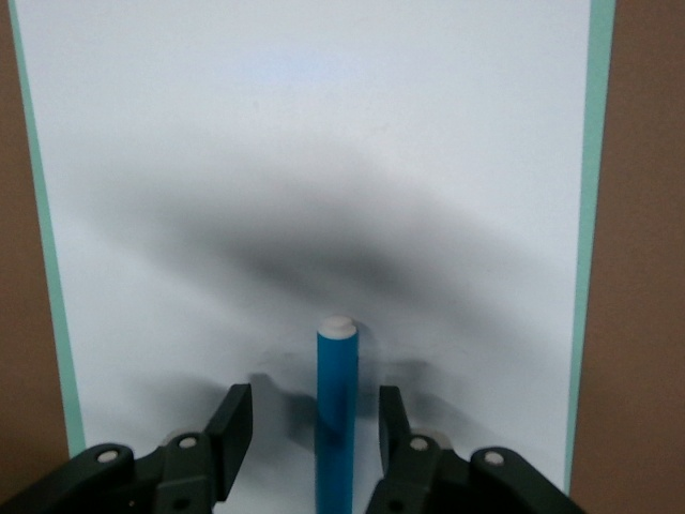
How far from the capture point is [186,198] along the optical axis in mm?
163

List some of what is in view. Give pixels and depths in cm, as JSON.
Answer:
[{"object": "white notepad", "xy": [320, 160], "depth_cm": 15.9}, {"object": "blue marker", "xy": [335, 417], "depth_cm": 16.1}]

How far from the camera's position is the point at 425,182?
0.523ft

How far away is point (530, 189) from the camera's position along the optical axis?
0.522ft

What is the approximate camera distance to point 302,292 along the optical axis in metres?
0.168

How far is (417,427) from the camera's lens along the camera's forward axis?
0.175 meters

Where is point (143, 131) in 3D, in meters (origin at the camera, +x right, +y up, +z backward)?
(-0.078, 0.049, -0.159)

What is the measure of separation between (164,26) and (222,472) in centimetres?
15.6

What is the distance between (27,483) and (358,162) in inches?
8.08

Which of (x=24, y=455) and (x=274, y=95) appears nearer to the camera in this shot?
(x=274, y=95)

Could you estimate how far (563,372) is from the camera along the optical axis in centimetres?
17.1

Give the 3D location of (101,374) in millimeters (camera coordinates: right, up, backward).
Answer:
(-104, -49, -176)

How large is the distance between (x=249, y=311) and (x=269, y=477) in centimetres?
7.6

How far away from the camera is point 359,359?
6.75 inches

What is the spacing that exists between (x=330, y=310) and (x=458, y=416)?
0.234 feet

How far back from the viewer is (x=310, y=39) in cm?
15.2

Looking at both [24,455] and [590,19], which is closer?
[590,19]
